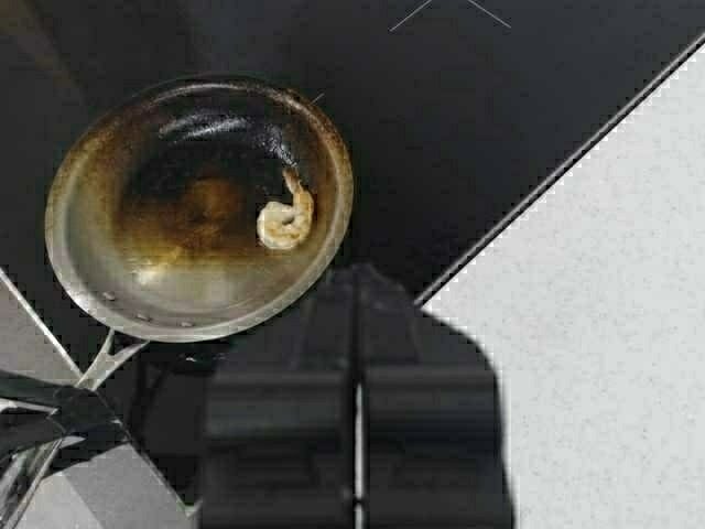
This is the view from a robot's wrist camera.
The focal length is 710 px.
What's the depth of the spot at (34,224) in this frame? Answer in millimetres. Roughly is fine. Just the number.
483
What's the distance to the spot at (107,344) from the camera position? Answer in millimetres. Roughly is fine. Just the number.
427
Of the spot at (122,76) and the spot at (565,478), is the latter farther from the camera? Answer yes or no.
No
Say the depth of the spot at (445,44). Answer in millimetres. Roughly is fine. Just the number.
544
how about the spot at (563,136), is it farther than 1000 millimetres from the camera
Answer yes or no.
No
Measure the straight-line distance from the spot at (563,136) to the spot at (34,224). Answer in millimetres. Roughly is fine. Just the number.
373
